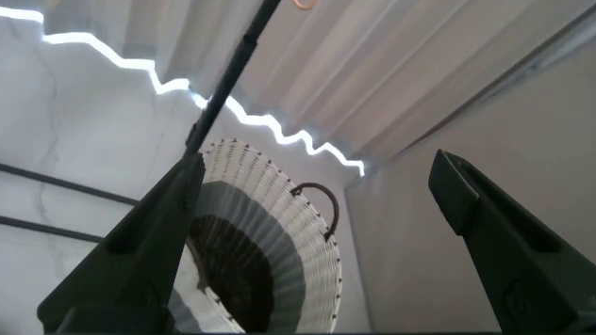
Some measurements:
Find the distance between the point at (x=157, y=39) and the camera. A rough figure will do. Answer in a sentence.
It's 1052 mm away.
How far back from the lens is the point at (x=419, y=103)? A rough figure will do. Tell me briefly.
1175 mm or so.
Depth of the point at (x=203, y=228) from the viewer? A rough figure will do. Answer in a sentence.
The point at (x=203, y=228) sits about 896 mm away.
Tell me if the point at (x=415, y=303) is farther away than the point at (x=411, y=189).
No.
Distance of the point at (x=29, y=73) from the lens? A rough figure will do. Tell me briefly.
Approximately 924 mm.
